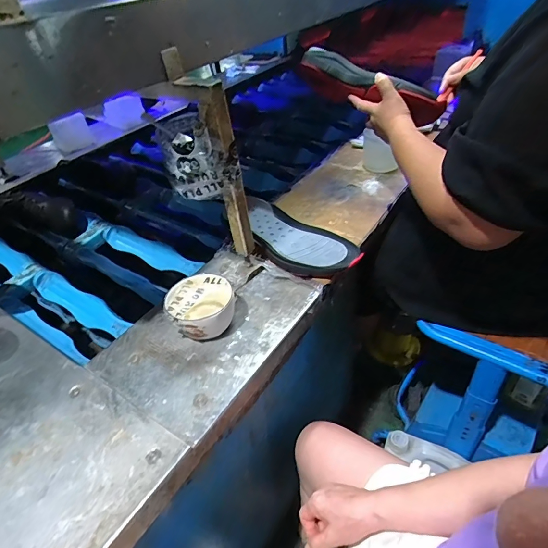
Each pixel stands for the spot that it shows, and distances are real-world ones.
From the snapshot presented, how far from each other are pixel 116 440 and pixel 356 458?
35.3cm

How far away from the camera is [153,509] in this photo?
0.438 m

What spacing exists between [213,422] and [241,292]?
0.791 ft

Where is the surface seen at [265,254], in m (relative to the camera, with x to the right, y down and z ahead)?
(-0.016, -0.038, 0.725)

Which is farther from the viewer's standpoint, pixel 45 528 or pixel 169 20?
pixel 169 20

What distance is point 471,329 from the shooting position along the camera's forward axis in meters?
0.728

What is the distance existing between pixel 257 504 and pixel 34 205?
0.926 m

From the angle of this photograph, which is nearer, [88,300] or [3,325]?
[3,325]

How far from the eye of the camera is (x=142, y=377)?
0.556 meters

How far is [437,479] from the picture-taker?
45.7 centimetres

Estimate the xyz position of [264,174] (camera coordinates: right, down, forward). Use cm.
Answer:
(-2.7, -28.4, 109.2)

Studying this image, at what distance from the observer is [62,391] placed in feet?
1.815

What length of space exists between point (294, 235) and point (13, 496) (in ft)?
1.848

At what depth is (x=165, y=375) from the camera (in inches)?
21.82

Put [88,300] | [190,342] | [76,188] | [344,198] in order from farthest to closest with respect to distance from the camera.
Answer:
[76,188] > [344,198] > [88,300] > [190,342]

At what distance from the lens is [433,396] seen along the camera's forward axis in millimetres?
999

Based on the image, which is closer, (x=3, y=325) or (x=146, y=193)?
(x=3, y=325)

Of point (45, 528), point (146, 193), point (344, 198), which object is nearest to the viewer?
point (45, 528)

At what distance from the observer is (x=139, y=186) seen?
3.641 ft

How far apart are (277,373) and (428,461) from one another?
1.455 feet

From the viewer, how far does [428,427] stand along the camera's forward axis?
3.119 feet

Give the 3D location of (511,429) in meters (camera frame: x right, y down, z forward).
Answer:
(0.545, 0.357, 0.875)

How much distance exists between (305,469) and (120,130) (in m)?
1.388
